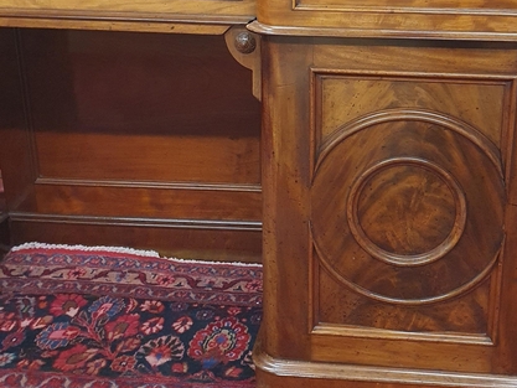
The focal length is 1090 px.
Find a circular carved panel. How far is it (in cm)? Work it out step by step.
Location: (409, 207)
Edge pixels: (313, 197), (501, 217)
Size in the image = sqrt((501 - 313)**2 + (217 - 197)**2) = 189 px
Physical size ~ 33.1 cm
Depth = focal length * physical size / size in the image = 1090 * 33.1 / 189 = 190.9 cm
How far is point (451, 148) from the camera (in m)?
1.862
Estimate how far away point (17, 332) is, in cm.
229.8
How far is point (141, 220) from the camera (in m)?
2.616
